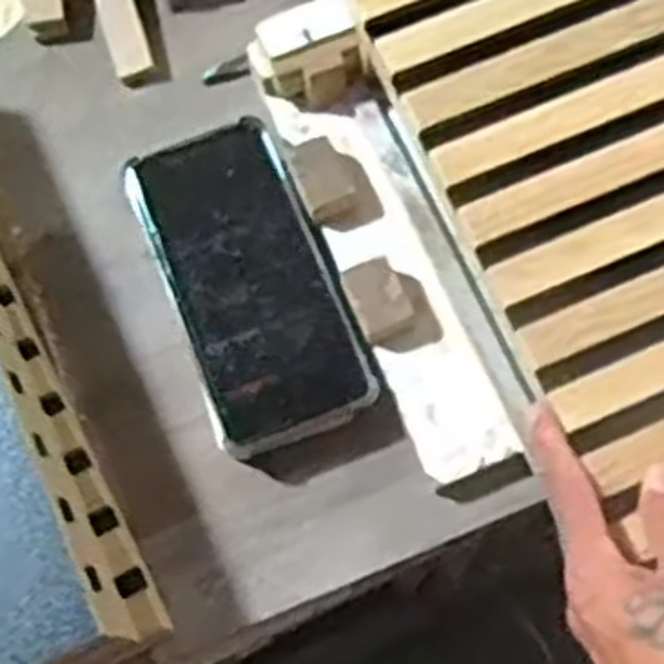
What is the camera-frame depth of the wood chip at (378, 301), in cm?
53.7
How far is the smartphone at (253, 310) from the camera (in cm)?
54.6
